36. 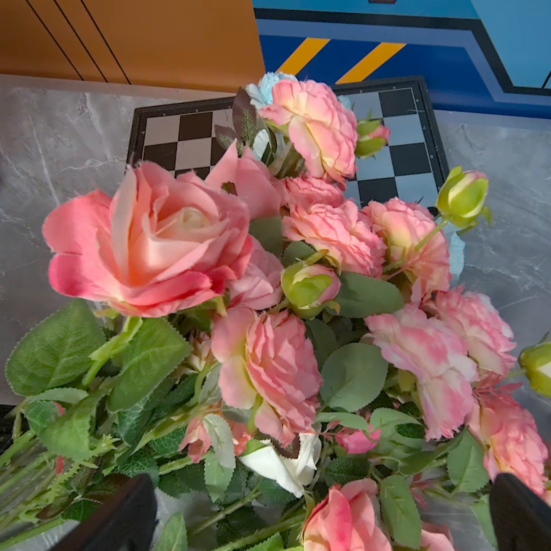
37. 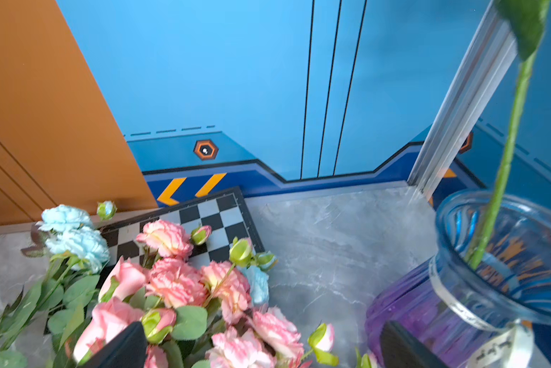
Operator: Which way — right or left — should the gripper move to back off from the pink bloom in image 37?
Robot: Right.
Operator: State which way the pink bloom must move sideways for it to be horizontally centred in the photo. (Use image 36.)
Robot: Left.
